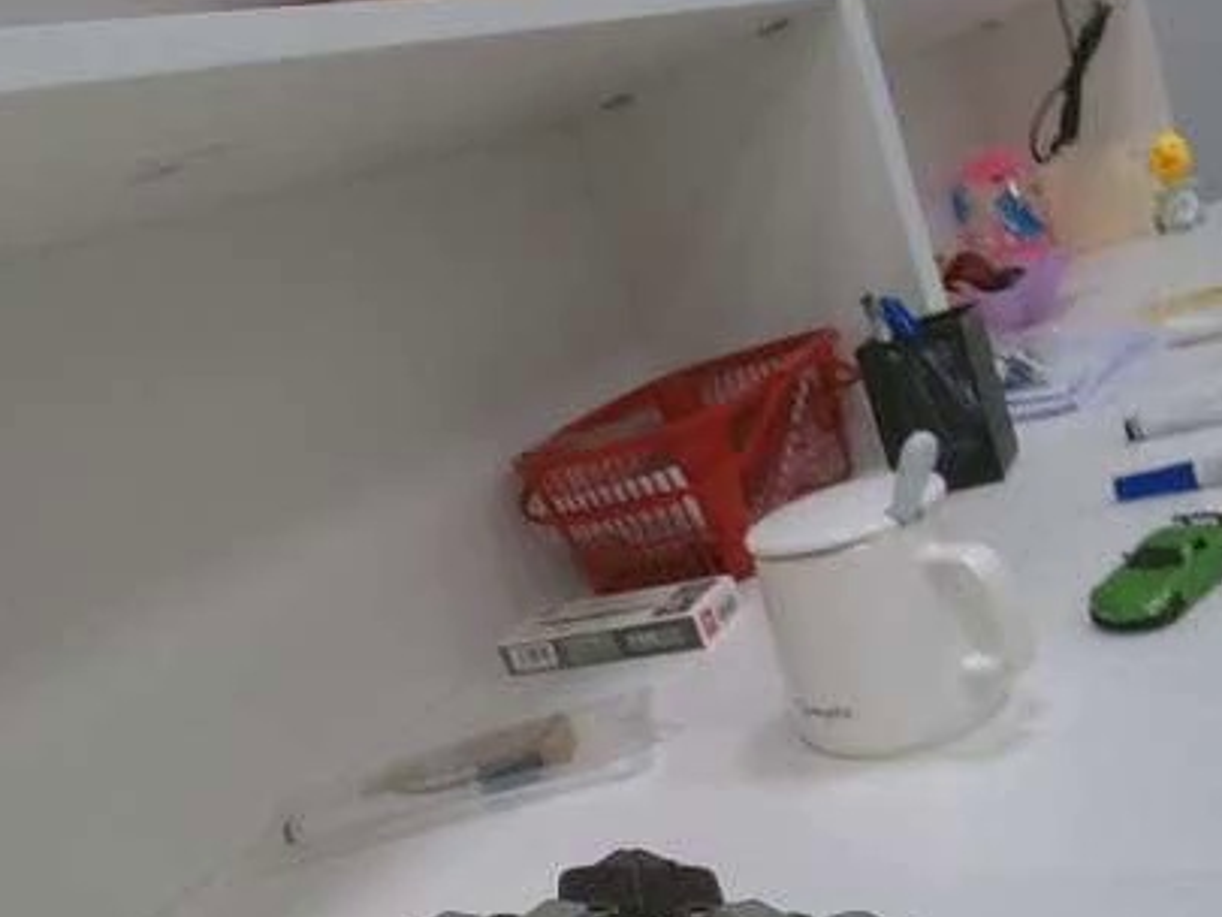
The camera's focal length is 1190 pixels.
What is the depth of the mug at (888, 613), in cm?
47.3
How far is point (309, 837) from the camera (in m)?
0.620
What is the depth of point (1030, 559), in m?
0.628
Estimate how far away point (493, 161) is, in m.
0.875
